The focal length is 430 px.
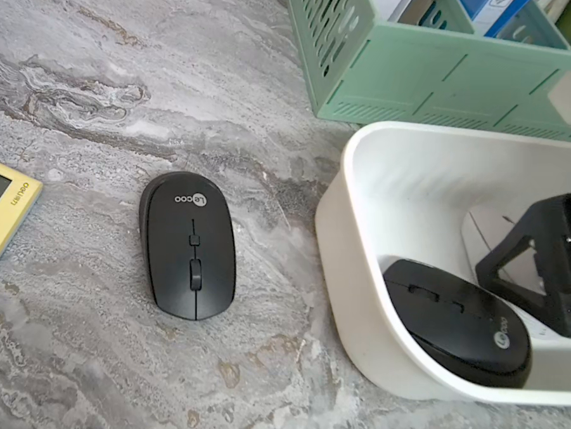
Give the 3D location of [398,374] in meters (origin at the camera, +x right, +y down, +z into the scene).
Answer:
(0.055, 0.079, 0.254)

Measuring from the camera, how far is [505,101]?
42.3 centimetres

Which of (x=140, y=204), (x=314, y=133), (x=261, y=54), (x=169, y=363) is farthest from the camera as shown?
(x=261, y=54)

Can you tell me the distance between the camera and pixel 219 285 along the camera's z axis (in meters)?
0.25

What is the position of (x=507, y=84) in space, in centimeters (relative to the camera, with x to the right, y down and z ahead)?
(16.5, -9.7, 40.7)

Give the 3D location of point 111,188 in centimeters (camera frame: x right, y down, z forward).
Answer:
(-12.1, -1.7, 27.7)

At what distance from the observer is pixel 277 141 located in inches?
14.26

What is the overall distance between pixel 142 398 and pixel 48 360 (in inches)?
2.22

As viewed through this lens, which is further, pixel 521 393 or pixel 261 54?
pixel 261 54

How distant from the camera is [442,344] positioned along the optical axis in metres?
0.28

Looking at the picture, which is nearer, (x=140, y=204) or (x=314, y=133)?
(x=140, y=204)

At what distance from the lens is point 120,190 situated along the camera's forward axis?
11.01 inches

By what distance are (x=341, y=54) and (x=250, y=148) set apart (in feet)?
0.32

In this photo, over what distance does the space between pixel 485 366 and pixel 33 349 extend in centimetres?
25.8

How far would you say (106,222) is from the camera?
0.26m

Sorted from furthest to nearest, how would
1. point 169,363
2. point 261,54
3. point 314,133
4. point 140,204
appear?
point 261,54
point 314,133
point 140,204
point 169,363

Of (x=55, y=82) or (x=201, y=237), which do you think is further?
(x=55, y=82)

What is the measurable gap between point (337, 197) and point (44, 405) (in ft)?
0.67

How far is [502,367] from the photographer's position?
293mm

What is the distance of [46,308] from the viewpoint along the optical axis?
0.22 meters

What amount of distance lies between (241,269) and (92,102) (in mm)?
166

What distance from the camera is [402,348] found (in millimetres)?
235

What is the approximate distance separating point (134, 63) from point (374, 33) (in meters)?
0.18
